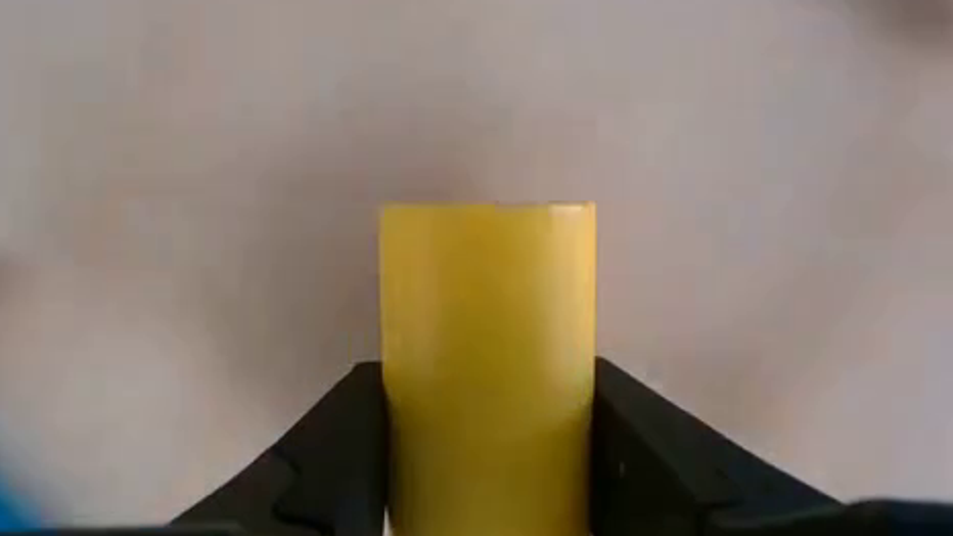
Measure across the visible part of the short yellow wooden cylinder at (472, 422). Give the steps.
Physical span ≈ 2.6 cm
Opposite edges: (391, 422), (590, 422)
Span in the image = 590 − 391 = 199 px
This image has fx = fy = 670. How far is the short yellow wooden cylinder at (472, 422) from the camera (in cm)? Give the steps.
Distance = focal length × physical span ÷ span in the image = 670 × 2.6 ÷ 199 = 8.8 cm
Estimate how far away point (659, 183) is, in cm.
11.2
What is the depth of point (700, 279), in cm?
11.3
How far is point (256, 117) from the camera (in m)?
0.112
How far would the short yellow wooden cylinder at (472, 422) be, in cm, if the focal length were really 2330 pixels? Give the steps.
Distance = focal length × physical span ÷ span in the image = 2330 × 2.6 ÷ 199 = 30.4 cm
